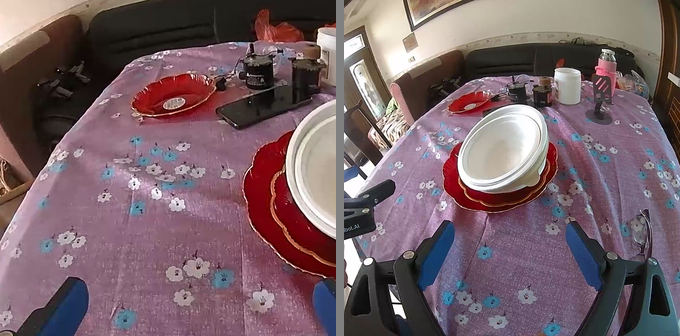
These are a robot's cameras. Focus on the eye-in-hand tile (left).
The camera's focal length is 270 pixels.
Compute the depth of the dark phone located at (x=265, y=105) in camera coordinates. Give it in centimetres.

43.0

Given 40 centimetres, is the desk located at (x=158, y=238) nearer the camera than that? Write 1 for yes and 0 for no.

1

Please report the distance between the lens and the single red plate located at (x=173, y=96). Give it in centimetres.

54.7

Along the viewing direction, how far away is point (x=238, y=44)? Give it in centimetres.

68.8

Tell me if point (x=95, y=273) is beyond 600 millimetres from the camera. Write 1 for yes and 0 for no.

0

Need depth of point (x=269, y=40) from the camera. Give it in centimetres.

109.5

